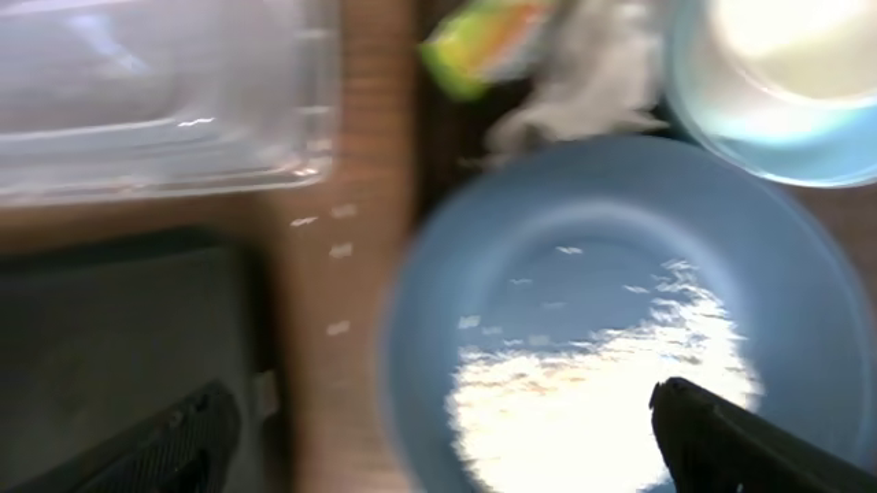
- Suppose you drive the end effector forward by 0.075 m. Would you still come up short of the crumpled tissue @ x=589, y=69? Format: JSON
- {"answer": true}
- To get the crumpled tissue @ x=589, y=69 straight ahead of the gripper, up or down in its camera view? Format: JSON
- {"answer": "up"}
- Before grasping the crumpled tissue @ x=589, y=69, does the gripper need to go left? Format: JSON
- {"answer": false}
